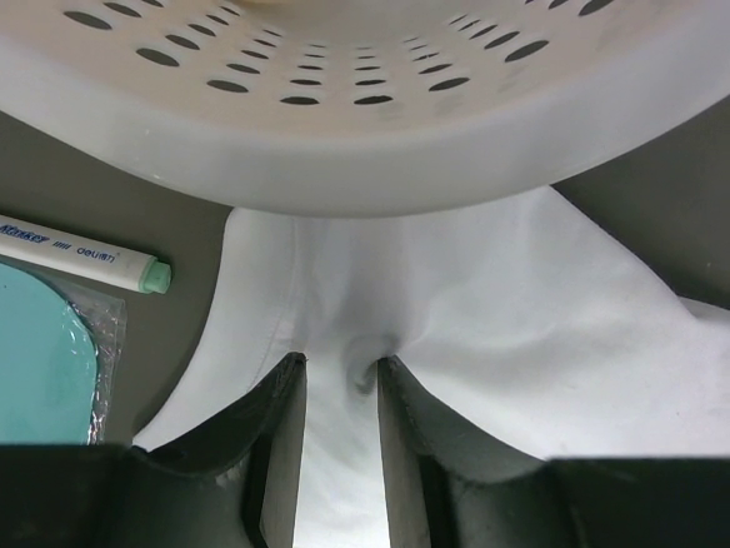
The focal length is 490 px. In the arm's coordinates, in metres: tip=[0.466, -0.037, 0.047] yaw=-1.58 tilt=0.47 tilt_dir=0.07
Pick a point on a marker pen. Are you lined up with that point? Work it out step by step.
Marker pen: at (43, 244)
Spot straight below the gripper: (341, 341)
Error right in the image ≈ -0.097 m
Error up in the image ≈ 0.032 m
Image right, in the arm's axes = (cos(yaw), sin(yaw)) = (cos(-1.58), sin(-1.58)) = (-0.009, -1.000)
Image up, in the arm's axes = (-sin(yaw), cos(yaw)) = (1.000, -0.009)
Move = error right × image right + error up × image up = -0.097 × (-0.009, -1.000) + 0.032 × (1.000, -0.009) = (0.033, 0.097) m
Target = tip + move = (0.466, -0.037) + (0.033, 0.097) = (0.499, 0.060) m
Distance to move = √(0.033² + 0.097²) = 0.102 m
Lined up (within 0.02 m)? 0.102 ≥ 0.02, so no
